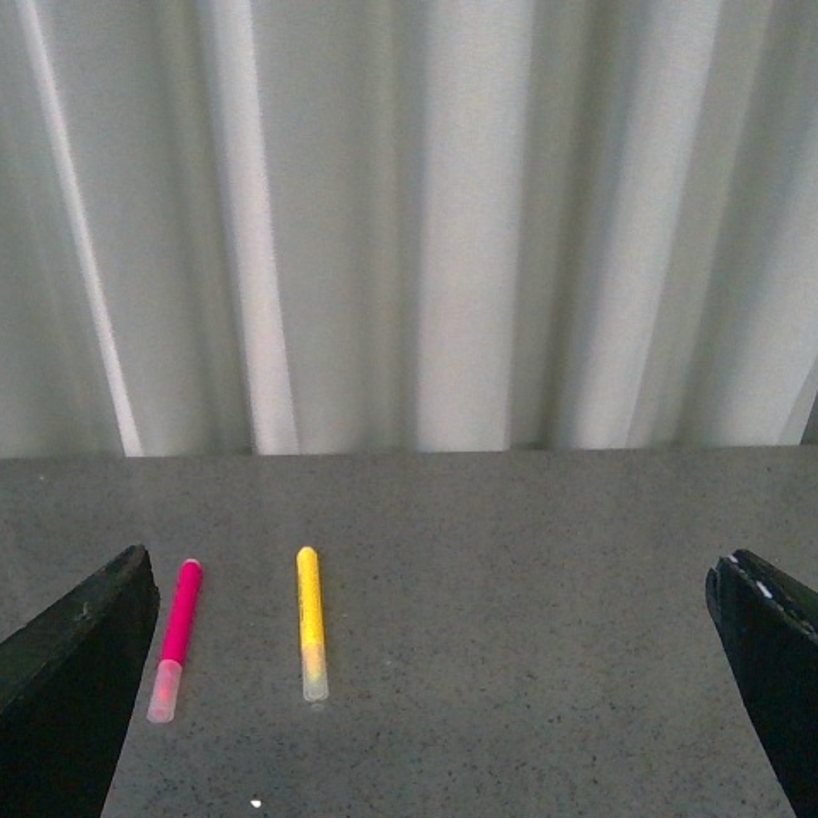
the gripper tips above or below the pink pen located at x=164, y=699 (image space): above
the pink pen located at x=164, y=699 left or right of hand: left
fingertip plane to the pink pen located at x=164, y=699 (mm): 194
